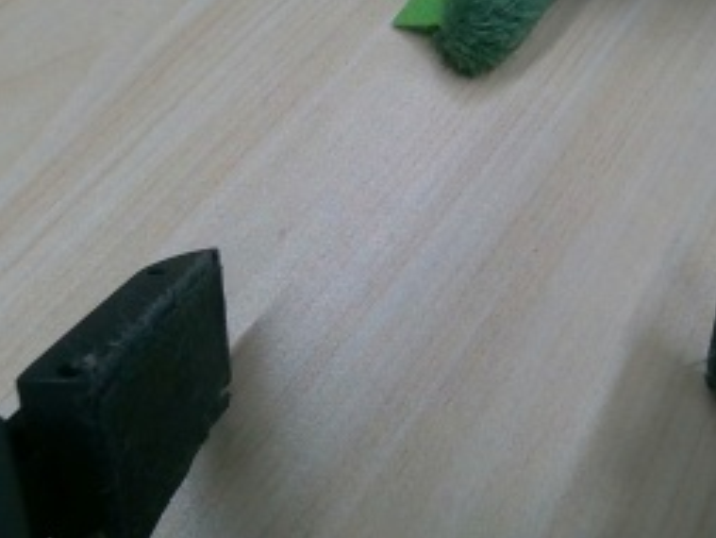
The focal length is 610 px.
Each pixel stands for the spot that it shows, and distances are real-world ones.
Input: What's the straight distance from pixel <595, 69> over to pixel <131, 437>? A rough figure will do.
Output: 12 cm.
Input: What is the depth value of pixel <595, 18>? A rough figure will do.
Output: 14 cm.
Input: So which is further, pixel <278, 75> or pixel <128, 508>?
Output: Pixel <278, 75>.
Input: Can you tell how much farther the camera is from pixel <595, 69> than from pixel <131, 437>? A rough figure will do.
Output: 6 cm.
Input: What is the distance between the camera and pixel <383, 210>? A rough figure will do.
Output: 12 cm.
